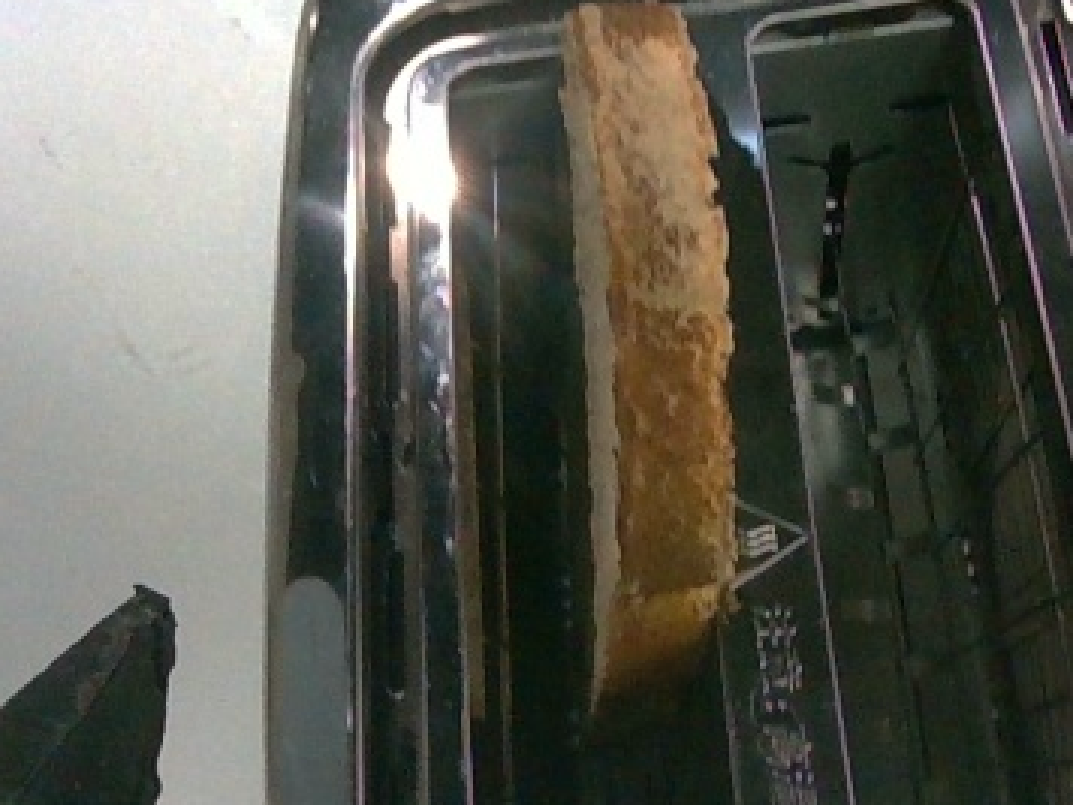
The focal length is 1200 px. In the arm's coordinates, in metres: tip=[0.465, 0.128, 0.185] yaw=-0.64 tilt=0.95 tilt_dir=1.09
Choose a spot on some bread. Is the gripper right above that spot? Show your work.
Bread: at (652, 417)
Spot straight below the gripper: (699, 715)
Gap right in the picture ≈ -0.002 m
Gap up in the picture ≈ 0.031 m
Picture right, in the arm's axes = (cos(yaw), sin(yaw)) = (cos(-0.64), sin(-0.64)) = (0.802, -0.597)
Picture up, in the arm's axes = (-sin(yaw), cos(yaw)) = (0.597, 0.802)
Move = gap right * picture right + gap up * picture up = -0.002 * (0.802, -0.597) + 0.031 * (0.597, 0.802) = (0.017, 0.026) m
New position = tip + move = (0.465, 0.128) + (0.017, 0.026) = (0.482, 0.154) m
Distance to move = sqrt(0.017^2 + 0.026^2) = 0.031 m
Lined up (within 0.02 m)? 0.031 >= 0.02, so no
